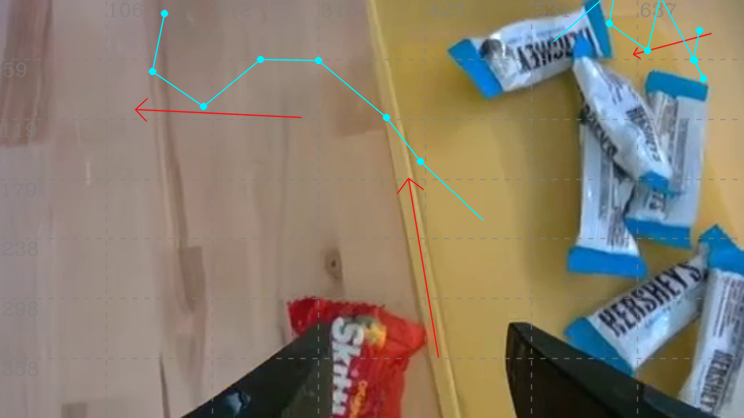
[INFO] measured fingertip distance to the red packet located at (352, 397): 0.106 m
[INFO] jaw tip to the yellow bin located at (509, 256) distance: 0.140 m
